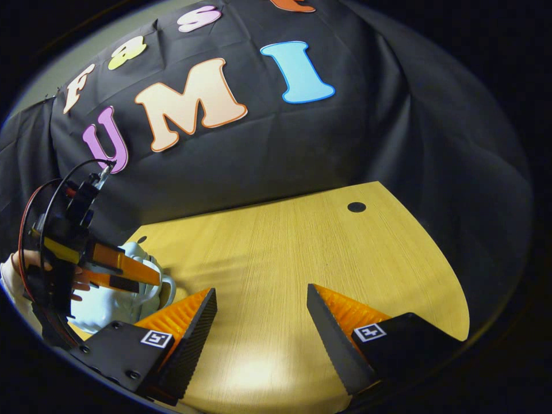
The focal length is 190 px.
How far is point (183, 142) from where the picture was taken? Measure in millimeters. about 515 mm
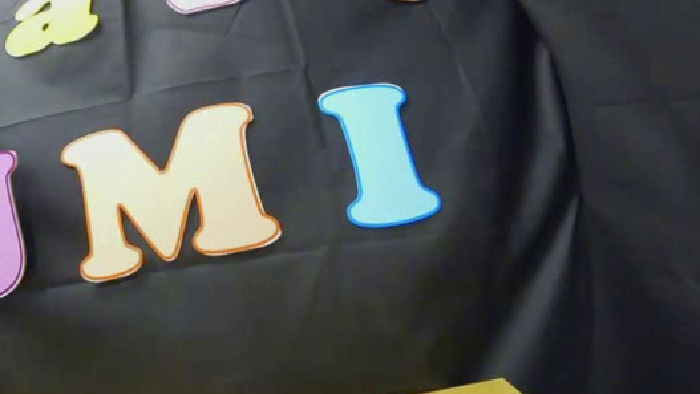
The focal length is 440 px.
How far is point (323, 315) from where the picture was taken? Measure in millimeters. about 678 mm
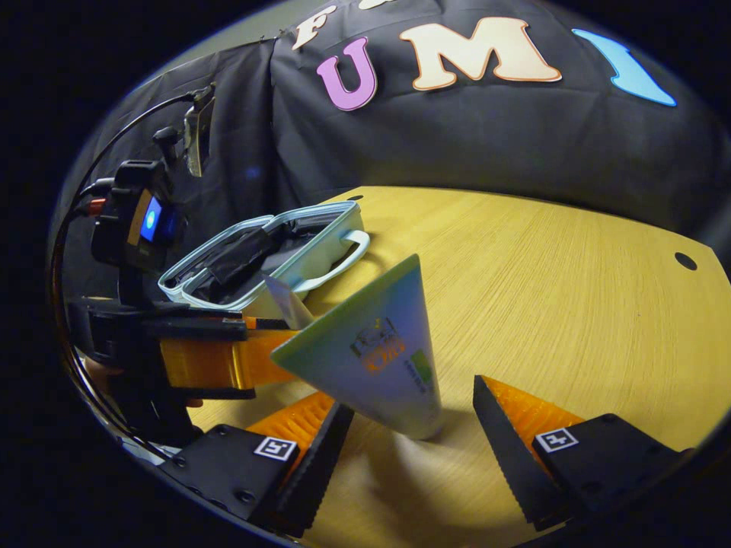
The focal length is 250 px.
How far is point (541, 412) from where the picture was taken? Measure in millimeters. about 72 mm
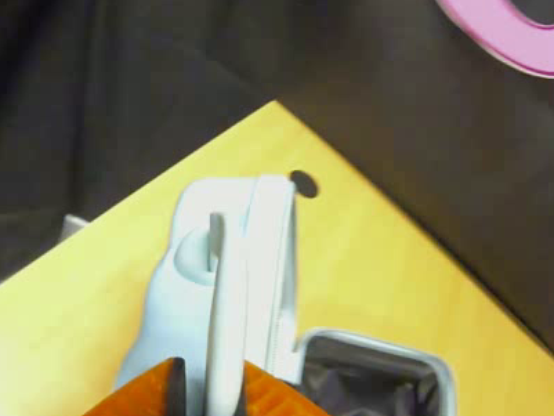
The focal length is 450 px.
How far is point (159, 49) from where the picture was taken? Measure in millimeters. about 727 mm
